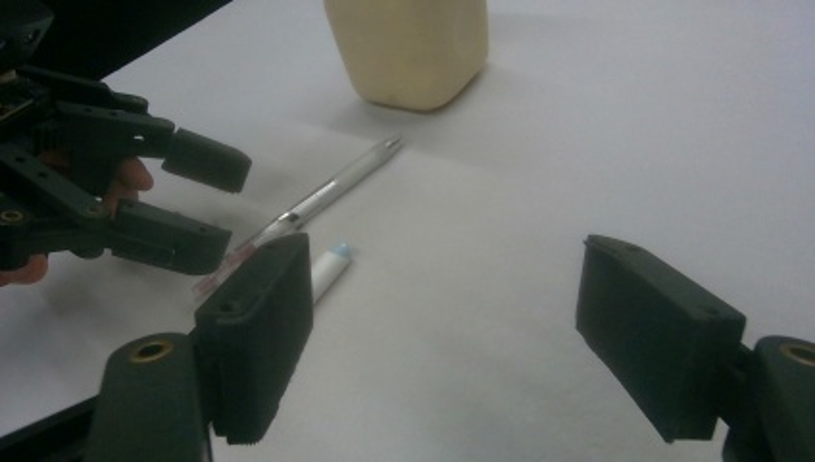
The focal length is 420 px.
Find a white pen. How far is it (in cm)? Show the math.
Position in the image: (295, 216)
Edges: (195, 291), (401, 139)
Span in the image = √((401 − 195)² + (291 − 139)²) = 256 px
Actual span ≈ 14.8 cm
Distance = focal length × actual span ÷ span in the image = 420 × 14.8 ÷ 256 = 24.3 cm
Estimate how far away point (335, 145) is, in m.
0.285
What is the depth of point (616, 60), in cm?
28.0
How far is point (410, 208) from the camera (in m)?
0.228
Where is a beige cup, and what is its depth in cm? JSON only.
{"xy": [412, 43], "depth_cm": 24.2}
